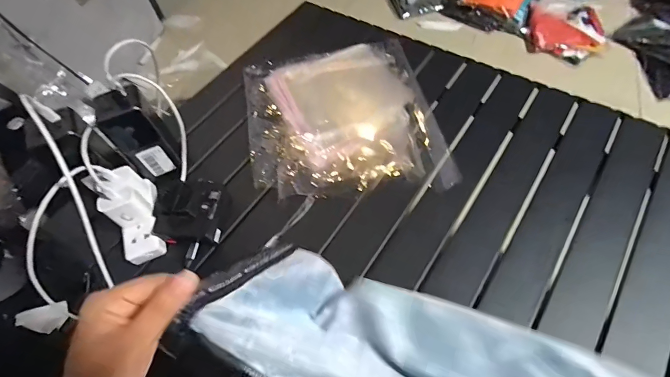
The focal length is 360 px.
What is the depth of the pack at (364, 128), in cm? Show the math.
Endpoints: (248, 136), (444, 136)
True size ≈ 29.5 cm
Size in pixels = 444 - 248 = 196 px
Depth = focal length × true size / size in pixels = 360 × 29.5 / 196 = 54.2 cm
